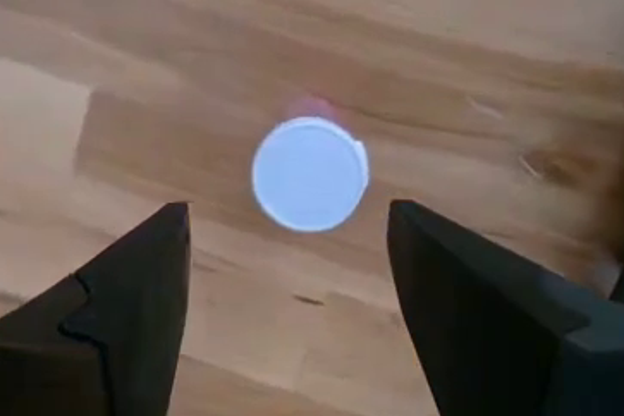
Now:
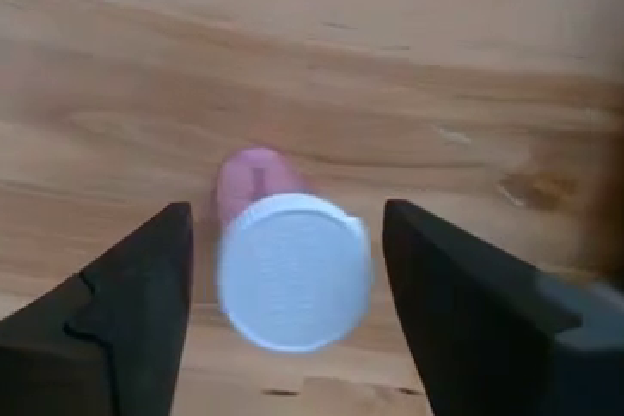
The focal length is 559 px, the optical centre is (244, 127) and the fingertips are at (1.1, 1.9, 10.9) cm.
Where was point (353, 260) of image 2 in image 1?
[352, 171]
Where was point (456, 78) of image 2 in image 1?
[494, 60]
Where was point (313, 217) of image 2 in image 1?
[323, 131]
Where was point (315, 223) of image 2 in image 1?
[324, 136]
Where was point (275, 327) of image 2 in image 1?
[295, 212]
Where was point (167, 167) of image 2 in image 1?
[241, 103]
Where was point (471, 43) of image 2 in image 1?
[512, 31]
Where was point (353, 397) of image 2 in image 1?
[369, 318]
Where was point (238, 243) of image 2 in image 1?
[268, 142]
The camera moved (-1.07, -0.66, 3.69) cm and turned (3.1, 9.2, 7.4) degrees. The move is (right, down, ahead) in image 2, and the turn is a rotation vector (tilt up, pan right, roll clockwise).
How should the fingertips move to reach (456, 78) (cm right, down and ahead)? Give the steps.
Same point in image 1: (494, 60)
Lens distortion: small
With the camera's turn undone = (494, 60) rotated by (-3.1, -9.2, -7.4) degrees = (384, 69)
Parallax in x = 384 − 456 = -72 px
Pixels from centre = 384 − 244 = 140 px
Depth = (focal length × move right − pixels from centre × move ahead) / parallax = (559 × (-1.07) − 140 × 3.69) / (-72) = (-598.13 − 516.6) / (-72) = -1114.73 / (-72) = 15.5 cm
Right of the camera = (x − centre x) × depth / focal length = (456 − 244) × 15.5 / 559 = 5.9 cm
Down from the camera = (y − centre y) × depth / focal length = (78 − 127) × 15.5 / 559 = -1.4 cm
Offset = (right, down, depth) − fingertips = (5.9, -1.4, 15.5) − (1.1, 1.9, 10.9) = (4.8, -3.3, 4.6) cm
If I closed now, would that point be between the fingertips? no
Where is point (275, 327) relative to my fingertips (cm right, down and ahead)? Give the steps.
Same point in image 1: (295, 212)
Lens distortion: small
With the camera's turn undone = (295, 212) rotated by (-3.1, -9.2, -7.4) degrees = (218, 241)
Parallax in y = 241 − 327 = -86 px
Pixels from centre = 241 − 127 = 114 px
Depth = (focal length × move down − pixels from centre × move ahead) / parallax = (559 × (-0.66) − 114 × 3.69) / (-86) = (-368.94 − 420.66) / (-86) = -789.6 / (-86) = 9.2 cm
Right of the camera = (x − centre x) × depth / focal length = (275 − 244) × 9.2 / 559 = 0.5 cm
Down from the camera = (y − centre y) × depth / focal length = (327 − 127) × 9.2 / 559 = 3.3 cm
Offset = (right, down, depth) − fingertips = (0.5, 3.3, 9.2) − (1.1, 1.9, 10.9) = (-0.6, 1.4, -1.7) cm
If I closed now, would that point be between the fingertips? yes
